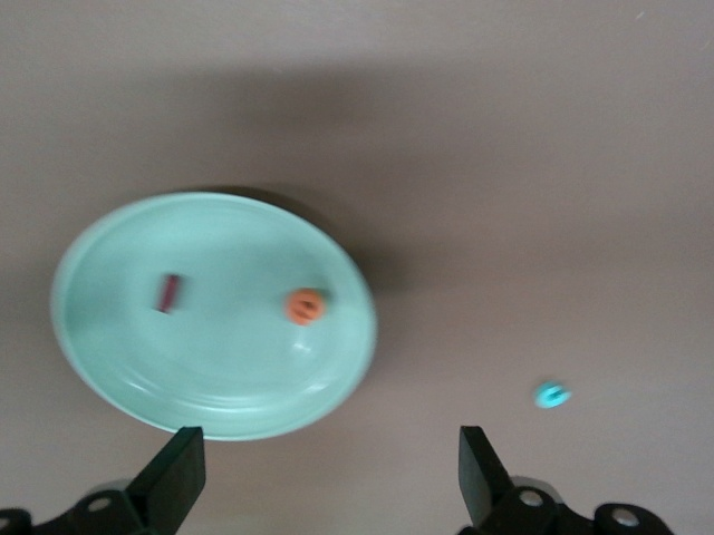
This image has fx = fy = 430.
Q1. Is the green plate seen at (224, 379) less than 0.13 meters away from where the picture was taken? (yes/no)
A1. No.

Q2. Is pixel (542, 379) more than 0.2 meters from where the picture was taken? (yes/no)
A2. Yes.

Q3. How far off is pixel (8, 292) from whoever took this picture?
A3. Around 0.281 meters.

Q4. How far into the scene is pixel (163, 210), counting from the camera?
A4. Around 0.252 meters.

Q5. Who's farther from the camera here, pixel (340, 433) or pixel (229, 301)?
A5. Pixel (340, 433).

